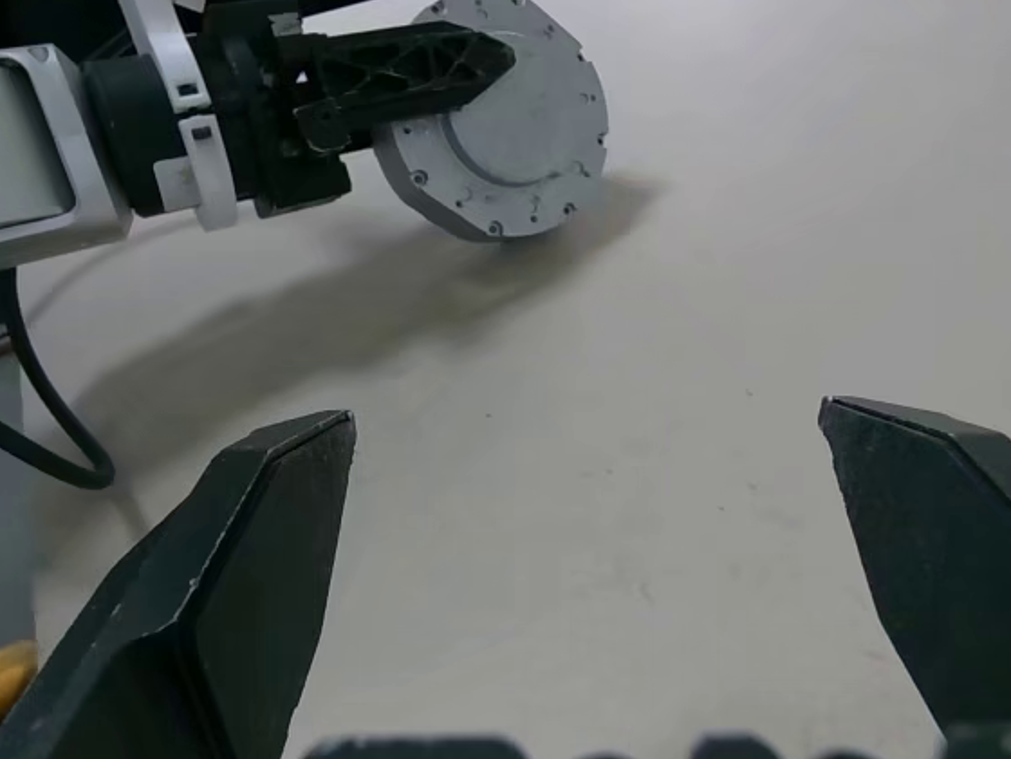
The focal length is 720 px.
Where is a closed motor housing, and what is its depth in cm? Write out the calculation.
Position in the image: (499, 112)
Endpoints: (461, 237), (539, 6)
Size in pixels = √((539 - 461)² + (237 - 6)²) = 244 px
Actual size ≈ 9.6 cm
Distance from the camera = focal length × actual size / size in pixels = 720 × 9.6 / 244 = 28.3 cm
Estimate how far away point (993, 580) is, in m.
0.068
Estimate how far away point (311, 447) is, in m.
0.086
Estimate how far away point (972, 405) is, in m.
0.212
